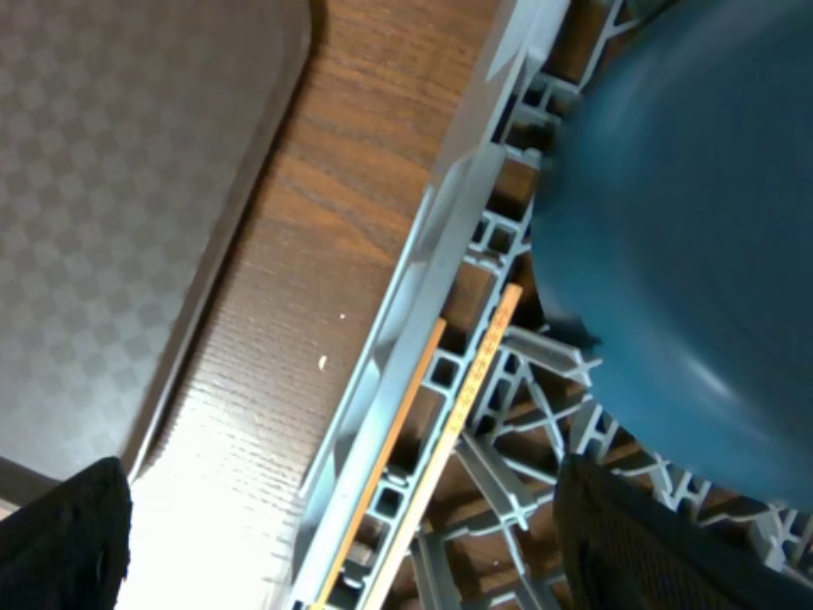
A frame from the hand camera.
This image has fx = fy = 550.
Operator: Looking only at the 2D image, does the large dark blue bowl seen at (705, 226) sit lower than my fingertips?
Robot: no
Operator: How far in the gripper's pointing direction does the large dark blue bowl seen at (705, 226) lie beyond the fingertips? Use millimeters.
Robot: 90 mm
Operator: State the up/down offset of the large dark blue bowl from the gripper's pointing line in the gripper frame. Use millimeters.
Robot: up 23 mm
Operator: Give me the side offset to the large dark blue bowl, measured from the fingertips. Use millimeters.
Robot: right 114 mm
